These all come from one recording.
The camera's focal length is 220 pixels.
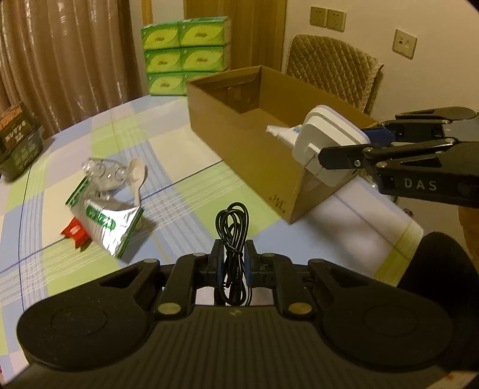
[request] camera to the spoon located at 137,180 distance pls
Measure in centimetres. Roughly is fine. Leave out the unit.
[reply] 38
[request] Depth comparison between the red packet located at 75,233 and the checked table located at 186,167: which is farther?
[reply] checked table
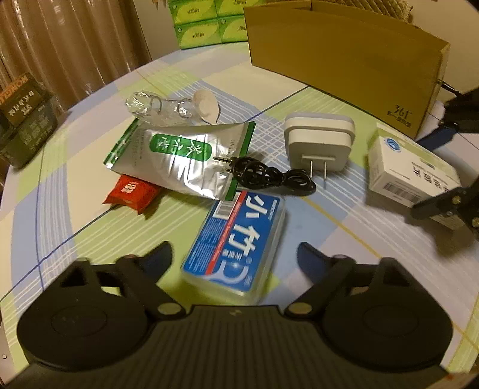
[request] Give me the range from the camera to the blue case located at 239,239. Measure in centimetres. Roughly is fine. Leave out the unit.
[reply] 14
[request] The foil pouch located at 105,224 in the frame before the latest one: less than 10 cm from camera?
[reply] No.
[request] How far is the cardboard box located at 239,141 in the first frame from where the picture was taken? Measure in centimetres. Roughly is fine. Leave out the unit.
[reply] 34
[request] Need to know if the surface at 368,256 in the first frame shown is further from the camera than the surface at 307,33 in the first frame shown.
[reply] No.
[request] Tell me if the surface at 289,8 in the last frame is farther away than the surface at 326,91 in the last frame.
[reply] No.
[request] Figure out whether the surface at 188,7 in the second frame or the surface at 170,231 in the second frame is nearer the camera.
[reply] surface at 170,231 in the second frame
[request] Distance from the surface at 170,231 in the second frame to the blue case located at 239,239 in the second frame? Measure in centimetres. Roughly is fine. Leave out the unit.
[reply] 8
